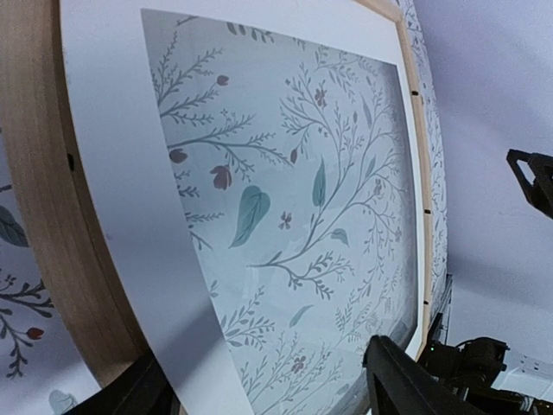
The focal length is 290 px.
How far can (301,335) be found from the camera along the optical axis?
18.2cm

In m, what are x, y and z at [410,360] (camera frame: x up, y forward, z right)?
(-0.046, 0.071, 0.040)

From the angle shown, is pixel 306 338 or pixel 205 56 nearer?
pixel 205 56

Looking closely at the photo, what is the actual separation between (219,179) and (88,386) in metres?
0.109

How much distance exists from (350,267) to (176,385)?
168 millimetres

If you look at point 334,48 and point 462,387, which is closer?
point 334,48

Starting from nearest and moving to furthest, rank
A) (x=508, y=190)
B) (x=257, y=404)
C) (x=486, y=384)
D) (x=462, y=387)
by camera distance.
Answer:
(x=257, y=404)
(x=486, y=384)
(x=462, y=387)
(x=508, y=190)

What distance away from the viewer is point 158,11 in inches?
4.02

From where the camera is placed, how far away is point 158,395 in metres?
0.071

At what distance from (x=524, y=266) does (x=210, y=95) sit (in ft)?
2.167

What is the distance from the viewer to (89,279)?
7.2 centimetres

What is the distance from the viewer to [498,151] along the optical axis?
42.8cm

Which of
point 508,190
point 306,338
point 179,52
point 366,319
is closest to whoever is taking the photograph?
point 179,52

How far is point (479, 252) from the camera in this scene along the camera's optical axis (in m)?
0.515

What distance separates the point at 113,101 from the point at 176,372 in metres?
0.088

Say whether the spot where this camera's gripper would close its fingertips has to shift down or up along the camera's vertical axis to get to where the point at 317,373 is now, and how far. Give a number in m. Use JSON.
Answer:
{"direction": "down", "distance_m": 0.078}

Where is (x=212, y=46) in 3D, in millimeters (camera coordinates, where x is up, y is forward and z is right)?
(75, 126, -30)

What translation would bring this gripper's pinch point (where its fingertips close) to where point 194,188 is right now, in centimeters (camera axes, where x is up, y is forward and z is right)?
(5.8, 3.1, -3.5)

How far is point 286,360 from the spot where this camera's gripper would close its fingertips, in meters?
0.094

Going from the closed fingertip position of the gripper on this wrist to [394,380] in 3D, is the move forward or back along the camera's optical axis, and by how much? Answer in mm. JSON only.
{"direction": "back", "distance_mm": 25}

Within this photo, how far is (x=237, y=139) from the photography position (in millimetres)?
140

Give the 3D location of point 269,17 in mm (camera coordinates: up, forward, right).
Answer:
(110, 151, -3)

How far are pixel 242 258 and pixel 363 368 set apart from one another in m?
0.210

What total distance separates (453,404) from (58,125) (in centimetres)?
12.4

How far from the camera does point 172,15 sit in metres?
0.109

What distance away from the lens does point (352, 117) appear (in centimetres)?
21.8
